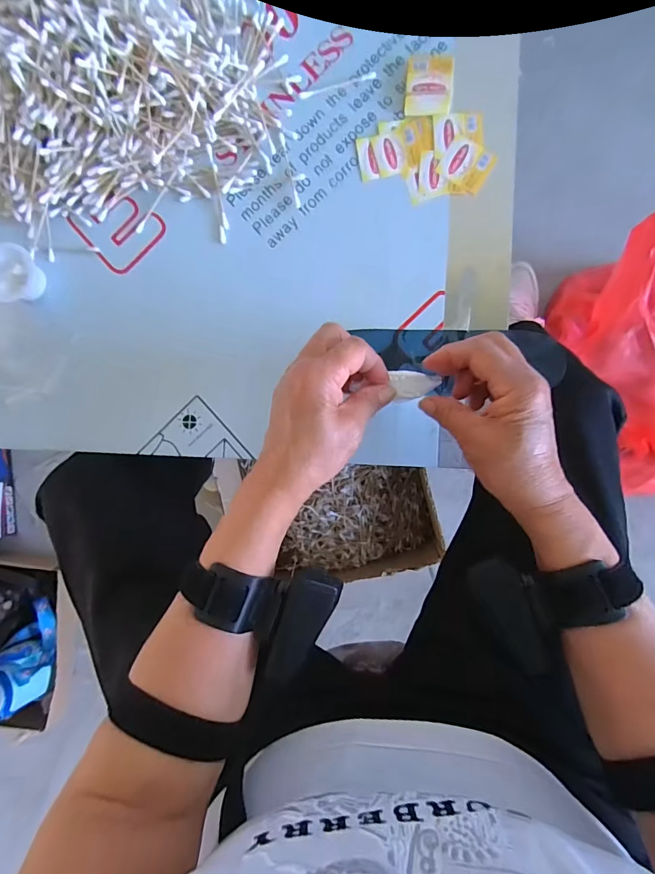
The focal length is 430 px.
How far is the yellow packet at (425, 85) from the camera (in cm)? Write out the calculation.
Opposite edges: (428, 54), (428, 116)
Physical span: about 5.6 cm
Apparent span = 116 - 54 = 62 px
Depth = focal length * physical span / apparent span = 430 * 5.6 / 62 = 38.8 cm
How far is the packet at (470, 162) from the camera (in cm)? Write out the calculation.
Opposite edges: (478, 143), (450, 193)
Physical span: about 5.2 cm
Apparent span = sqrt((478 - 450)^2 + (193 - 143)^2) = 57 px
Depth = focal length * physical span / apparent span = 430 * 5.2 / 57 = 39.2 cm
